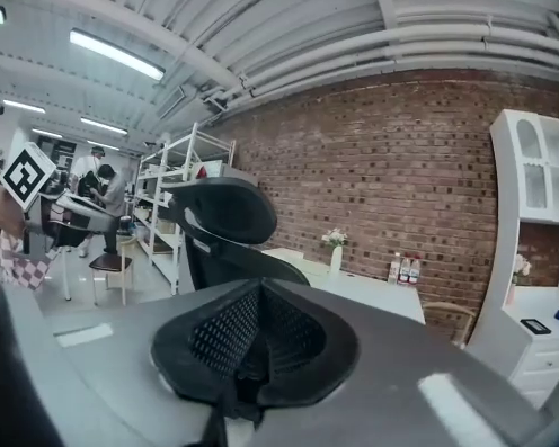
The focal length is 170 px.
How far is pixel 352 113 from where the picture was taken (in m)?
1.318

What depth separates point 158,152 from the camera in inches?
92.73

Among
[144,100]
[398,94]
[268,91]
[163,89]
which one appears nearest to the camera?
[398,94]

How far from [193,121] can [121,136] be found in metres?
3.182

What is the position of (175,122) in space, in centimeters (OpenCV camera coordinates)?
(-205.4, -196.4, 262.6)

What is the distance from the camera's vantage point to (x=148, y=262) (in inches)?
92.14

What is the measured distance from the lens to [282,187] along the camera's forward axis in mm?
1738

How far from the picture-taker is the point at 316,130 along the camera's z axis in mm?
1523

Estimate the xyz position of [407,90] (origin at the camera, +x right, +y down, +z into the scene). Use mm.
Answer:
(1145, -1084, 1024)

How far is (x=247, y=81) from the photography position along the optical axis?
4.862ft

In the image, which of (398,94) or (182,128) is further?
(182,128)

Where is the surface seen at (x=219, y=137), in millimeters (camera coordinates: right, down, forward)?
(-969, -1374, 2423)

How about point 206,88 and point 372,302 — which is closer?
point 372,302

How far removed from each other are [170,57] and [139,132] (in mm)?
3365

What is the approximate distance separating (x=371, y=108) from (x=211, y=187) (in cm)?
163.4

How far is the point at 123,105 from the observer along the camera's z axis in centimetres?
223.7

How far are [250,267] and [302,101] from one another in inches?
75.69

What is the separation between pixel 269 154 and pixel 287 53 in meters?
1.230

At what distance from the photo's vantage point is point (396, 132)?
44.49 inches

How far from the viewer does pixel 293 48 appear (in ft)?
4.239

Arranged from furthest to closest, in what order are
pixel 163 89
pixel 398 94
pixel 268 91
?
1. pixel 163 89
2. pixel 268 91
3. pixel 398 94

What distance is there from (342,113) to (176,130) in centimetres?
340.6

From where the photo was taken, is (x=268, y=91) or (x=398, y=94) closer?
(x=398, y=94)
